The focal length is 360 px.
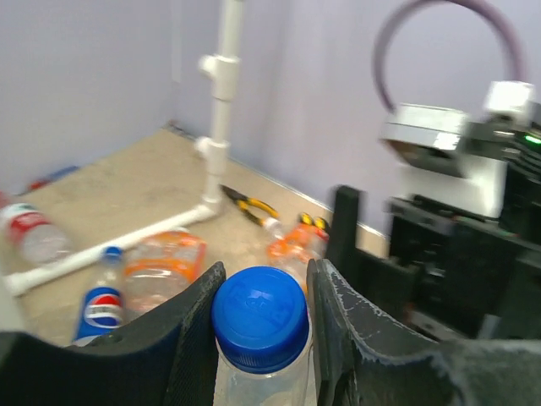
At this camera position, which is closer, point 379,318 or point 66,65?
point 379,318

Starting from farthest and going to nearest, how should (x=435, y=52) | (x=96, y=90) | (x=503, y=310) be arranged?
1. (x=96, y=90)
2. (x=435, y=52)
3. (x=503, y=310)

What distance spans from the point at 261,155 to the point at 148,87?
317 mm

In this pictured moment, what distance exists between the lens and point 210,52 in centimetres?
86.6

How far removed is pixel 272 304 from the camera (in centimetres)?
10.3

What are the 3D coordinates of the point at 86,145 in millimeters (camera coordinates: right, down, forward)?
(-404, -127, 825)

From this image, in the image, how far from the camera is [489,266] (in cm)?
18.8

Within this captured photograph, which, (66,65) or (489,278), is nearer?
(489,278)

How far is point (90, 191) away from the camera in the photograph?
2.497 feet

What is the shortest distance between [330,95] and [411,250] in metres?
0.590

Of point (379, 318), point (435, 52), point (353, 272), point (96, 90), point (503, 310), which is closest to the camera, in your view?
point (379, 318)

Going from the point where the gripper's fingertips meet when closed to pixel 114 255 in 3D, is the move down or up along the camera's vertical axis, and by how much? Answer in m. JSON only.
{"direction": "down", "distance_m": 0.059}

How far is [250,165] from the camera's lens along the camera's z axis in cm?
97.7

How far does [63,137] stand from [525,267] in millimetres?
833

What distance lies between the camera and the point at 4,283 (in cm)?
31.1

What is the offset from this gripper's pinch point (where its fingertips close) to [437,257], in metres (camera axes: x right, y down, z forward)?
(0.102, 0.008, 0.070)

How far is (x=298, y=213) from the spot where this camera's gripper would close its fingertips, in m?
0.669

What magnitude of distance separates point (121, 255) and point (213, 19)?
0.548 metres

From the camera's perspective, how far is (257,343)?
97 mm

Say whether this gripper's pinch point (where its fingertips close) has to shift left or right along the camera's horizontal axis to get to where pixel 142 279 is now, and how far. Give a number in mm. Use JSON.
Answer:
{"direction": "left", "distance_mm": 176}

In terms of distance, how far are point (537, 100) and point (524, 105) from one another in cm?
52.2

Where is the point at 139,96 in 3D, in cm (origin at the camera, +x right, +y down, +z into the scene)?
(-31.0, -25.3, 88.6)

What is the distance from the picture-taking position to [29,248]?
1.824ft

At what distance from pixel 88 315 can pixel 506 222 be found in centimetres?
49.8

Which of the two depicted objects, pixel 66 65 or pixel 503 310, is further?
pixel 66 65

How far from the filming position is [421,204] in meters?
0.219

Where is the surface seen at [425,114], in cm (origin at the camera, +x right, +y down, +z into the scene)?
(8.2, -4.6, 18.5)
